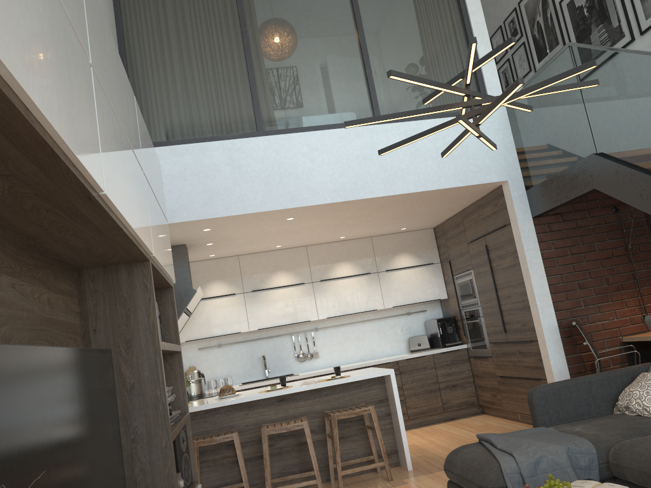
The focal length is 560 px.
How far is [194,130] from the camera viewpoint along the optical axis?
5097 mm

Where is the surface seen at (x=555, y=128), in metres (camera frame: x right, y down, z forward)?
(2.01, -1.02, 4.94)

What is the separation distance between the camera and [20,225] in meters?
1.64

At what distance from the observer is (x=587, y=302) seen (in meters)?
5.34

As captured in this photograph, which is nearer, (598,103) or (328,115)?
(598,103)

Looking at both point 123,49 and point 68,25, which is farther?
point 123,49

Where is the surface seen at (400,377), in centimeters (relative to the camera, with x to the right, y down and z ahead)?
(89, 160, 674)

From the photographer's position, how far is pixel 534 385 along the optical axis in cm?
549

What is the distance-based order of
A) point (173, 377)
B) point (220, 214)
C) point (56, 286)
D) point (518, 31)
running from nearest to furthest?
1. point (56, 286)
2. point (173, 377)
3. point (220, 214)
4. point (518, 31)

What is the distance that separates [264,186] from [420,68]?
200 centimetres

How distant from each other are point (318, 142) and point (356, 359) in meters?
3.23

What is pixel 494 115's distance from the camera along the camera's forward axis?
5.57 metres

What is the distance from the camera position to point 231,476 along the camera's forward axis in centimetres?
475

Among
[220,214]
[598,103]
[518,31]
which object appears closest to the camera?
[598,103]

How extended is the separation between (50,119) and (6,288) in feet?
2.51

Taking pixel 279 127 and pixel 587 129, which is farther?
pixel 279 127

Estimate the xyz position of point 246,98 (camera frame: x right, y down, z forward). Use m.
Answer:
(-0.73, -1.35, 5.24)

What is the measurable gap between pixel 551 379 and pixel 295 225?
287 centimetres

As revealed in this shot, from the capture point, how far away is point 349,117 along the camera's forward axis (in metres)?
5.37

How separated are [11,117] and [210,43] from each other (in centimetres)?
464

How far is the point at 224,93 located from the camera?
17.1ft

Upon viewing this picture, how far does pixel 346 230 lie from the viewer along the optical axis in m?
6.61

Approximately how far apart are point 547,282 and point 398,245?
2350mm
